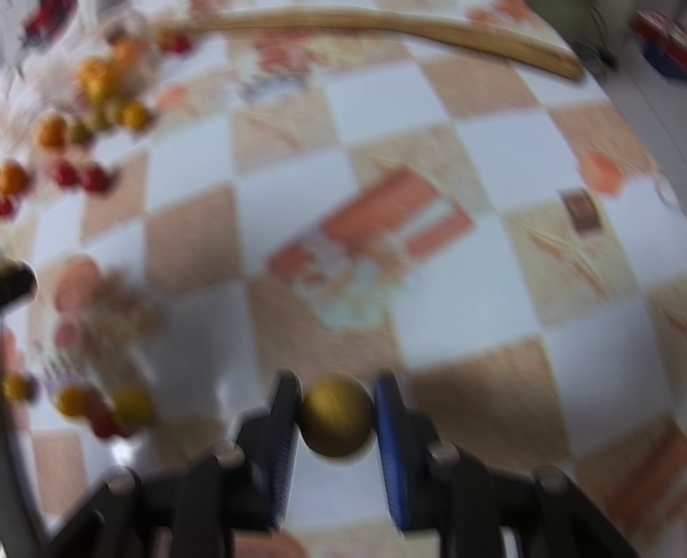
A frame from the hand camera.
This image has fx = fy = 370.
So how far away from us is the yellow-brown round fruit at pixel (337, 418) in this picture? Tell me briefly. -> Approximately 9.7cm.
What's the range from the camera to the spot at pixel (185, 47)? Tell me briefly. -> About 26.0cm from the camera.
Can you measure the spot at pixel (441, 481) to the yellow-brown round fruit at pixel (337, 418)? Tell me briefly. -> Roughly 3.9cm.
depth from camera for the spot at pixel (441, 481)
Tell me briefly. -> It's 6.6cm away.
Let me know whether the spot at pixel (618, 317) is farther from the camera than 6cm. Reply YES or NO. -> YES
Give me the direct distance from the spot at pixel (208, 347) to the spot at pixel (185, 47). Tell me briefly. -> About 27.1cm apart.
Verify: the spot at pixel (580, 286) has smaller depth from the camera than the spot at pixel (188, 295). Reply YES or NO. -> YES
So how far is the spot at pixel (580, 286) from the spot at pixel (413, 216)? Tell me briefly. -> ~9.2cm
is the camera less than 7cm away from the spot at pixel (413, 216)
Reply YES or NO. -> NO
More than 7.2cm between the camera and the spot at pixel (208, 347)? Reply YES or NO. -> YES
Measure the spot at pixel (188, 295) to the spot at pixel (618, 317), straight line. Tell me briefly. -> Best guess: 22.4cm.
